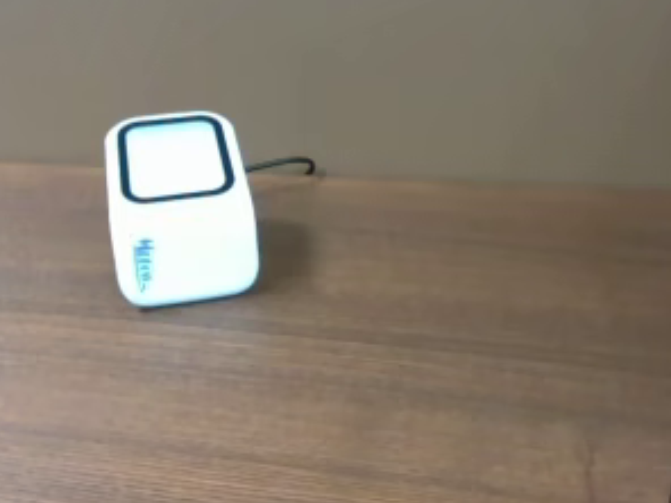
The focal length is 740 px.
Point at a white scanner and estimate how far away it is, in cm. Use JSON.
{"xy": [182, 214], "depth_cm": 46.3}
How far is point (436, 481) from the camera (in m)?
0.340
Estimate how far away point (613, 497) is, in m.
0.330
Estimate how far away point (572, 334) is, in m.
0.443
